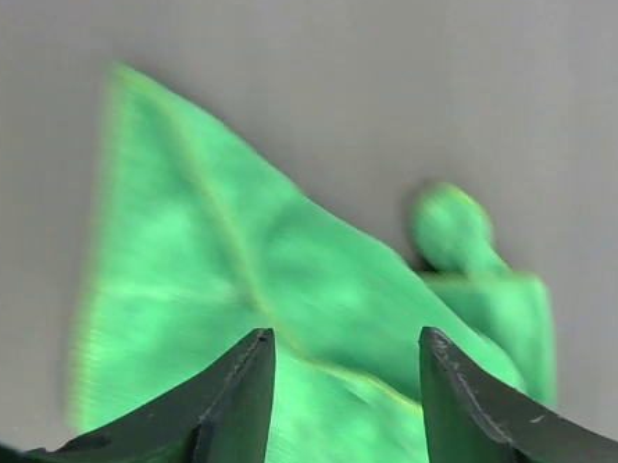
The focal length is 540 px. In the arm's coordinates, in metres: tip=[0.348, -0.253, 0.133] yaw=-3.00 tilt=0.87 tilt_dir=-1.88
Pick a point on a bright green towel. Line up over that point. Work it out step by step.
Bright green towel: pixel (215, 250)
Going straight down, the gripper lands at: (245, 294)
Gap right in the image ≈ -0.011 m
Gap up in the image ≈ 0.020 m
Image right, in the arm's axes = (cos(yaw), sin(yaw)) = (cos(-3.00), sin(-3.00)) = (-0.990, -0.141)
Image up, in the arm's axes = (-sin(yaw), cos(yaw)) = (0.141, -0.990)
Move = gap right × image right + gap up × image up = -0.011 × (-0.990, -0.141) + 0.020 × (0.141, -0.990) = (0.014, -0.018) m
Target = tip + move = (0.348, -0.253) + (0.014, -0.018) = (0.362, -0.271) m
Distance to move = √(0.014² + (-0.018)²) = 0.023 m
Lined up already (within 0.02 m)? 0.023 ≥ 0.02, so no
